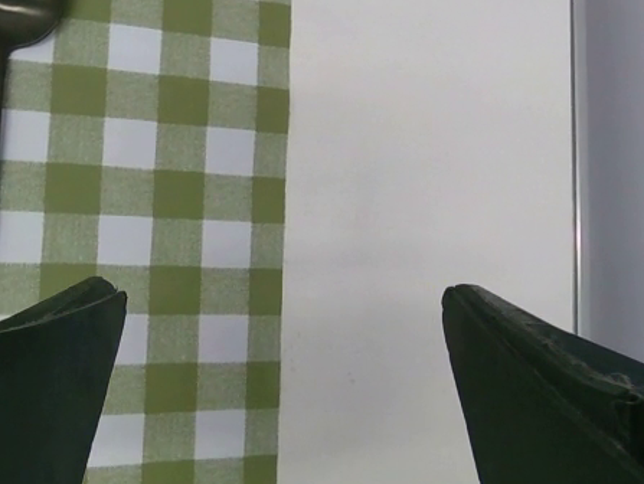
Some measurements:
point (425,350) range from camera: 33 centimetres.
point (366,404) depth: 31 centimetres.
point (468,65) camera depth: 34 centimetres.
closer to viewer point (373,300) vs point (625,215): Point (373,300).
